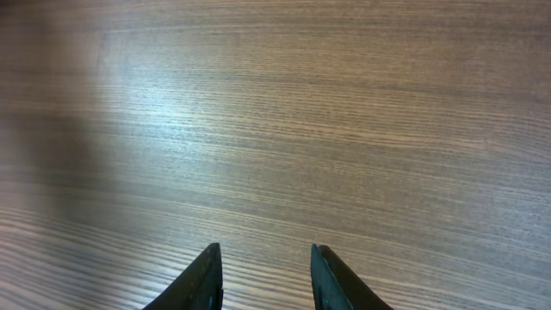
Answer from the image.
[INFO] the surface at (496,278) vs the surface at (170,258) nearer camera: The surface at (496,278).
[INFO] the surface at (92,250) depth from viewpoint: 308 millimetres.
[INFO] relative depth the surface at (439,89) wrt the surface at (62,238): -70 millimetres.
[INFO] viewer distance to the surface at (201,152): 288 millimetres.
